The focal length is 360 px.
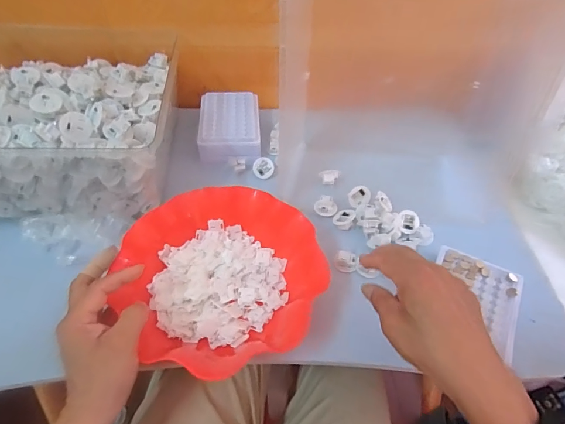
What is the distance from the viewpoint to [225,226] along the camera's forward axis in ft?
1.539

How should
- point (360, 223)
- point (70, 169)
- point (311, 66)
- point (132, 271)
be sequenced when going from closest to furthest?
1. point (132, 271)
2. point (70, 169)
3. point (360, 223)
4. point (311, 66)

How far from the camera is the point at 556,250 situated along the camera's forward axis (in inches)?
21.77

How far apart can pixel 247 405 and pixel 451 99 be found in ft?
1.684

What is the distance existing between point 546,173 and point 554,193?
0.118 ft

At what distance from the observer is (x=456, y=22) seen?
0.508 m

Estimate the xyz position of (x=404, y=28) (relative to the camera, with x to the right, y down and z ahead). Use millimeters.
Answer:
(179, -269, 533)

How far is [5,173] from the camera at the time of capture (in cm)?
41.5

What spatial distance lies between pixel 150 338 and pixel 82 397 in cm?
7.8

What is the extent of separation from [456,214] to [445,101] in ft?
0.560

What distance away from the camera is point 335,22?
1.781ft

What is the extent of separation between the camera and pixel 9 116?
0.411m

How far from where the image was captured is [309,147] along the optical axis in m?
0.611

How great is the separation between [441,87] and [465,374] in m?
0.428

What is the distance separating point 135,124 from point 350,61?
0.337 m

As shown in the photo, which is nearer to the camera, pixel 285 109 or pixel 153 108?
pixel 153 108

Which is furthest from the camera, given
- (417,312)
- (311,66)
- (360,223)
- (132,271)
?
(311,66)

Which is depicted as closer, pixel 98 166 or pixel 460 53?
pixel 98 166

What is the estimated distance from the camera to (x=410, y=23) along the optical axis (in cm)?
52.8

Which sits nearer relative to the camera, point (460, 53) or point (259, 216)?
point (259, 216)

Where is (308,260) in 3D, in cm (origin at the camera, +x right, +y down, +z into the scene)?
(3.0, 5.6, 41.9)

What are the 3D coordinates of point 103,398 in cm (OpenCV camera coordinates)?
(-15.0, 15.7, 30.3)

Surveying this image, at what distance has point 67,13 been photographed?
57.6cm
